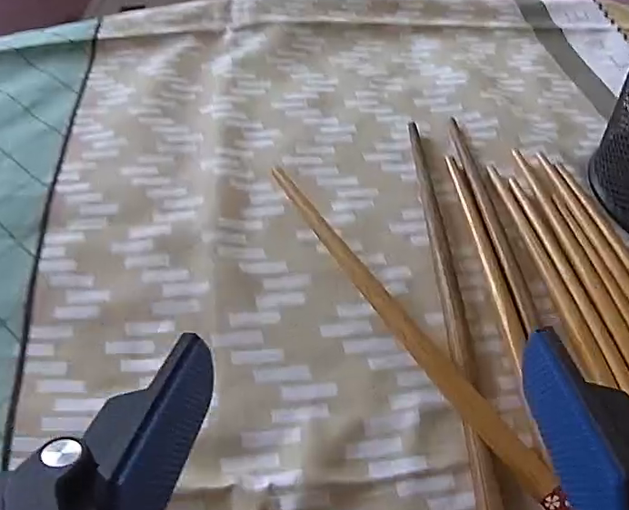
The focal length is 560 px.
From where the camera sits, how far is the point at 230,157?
0.751 ft

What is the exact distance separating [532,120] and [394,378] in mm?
162

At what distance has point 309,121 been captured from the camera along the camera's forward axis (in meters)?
0.249

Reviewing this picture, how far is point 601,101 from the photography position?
0.276 metres

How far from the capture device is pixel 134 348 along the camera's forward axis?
0.555 feet

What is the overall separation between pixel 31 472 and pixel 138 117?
201 millimetres

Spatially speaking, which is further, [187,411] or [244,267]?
[244,267]

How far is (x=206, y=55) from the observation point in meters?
0.285

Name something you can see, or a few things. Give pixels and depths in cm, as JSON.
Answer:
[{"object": "cloth-covered bench", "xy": [146, 243], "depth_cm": 19.7}]

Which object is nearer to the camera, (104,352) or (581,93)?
(104,352)

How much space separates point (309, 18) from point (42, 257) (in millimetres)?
205

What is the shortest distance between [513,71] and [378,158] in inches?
4.71

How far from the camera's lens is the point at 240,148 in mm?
235

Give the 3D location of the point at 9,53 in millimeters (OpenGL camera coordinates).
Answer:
(-185, 113, -282)

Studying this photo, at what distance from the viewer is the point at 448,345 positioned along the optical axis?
17.4 cm

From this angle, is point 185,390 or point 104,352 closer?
point 185,390

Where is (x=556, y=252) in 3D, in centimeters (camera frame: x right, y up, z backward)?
(9.0, 0.0, -19.6)

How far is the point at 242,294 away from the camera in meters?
0.185
